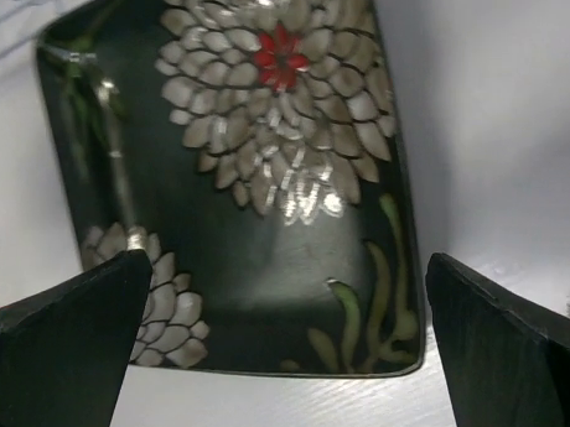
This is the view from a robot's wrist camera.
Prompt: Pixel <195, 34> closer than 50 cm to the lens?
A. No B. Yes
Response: B

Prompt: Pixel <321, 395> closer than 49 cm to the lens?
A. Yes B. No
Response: A

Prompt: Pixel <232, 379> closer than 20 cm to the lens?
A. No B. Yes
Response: A

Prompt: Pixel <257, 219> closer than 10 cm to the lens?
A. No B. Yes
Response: A

